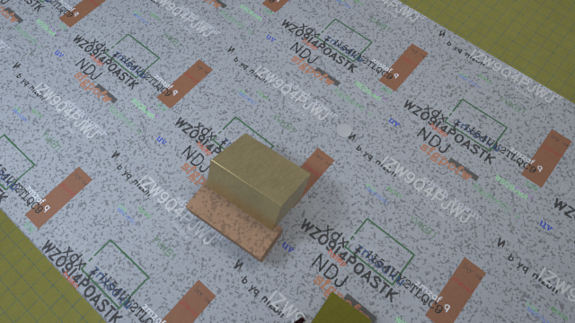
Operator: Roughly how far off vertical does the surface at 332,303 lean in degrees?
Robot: 77 deg.
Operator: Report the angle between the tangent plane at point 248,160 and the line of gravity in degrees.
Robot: 63 deg.
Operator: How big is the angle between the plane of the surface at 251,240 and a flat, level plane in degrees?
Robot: 0 deg.
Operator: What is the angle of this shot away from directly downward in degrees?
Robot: 23 deg.
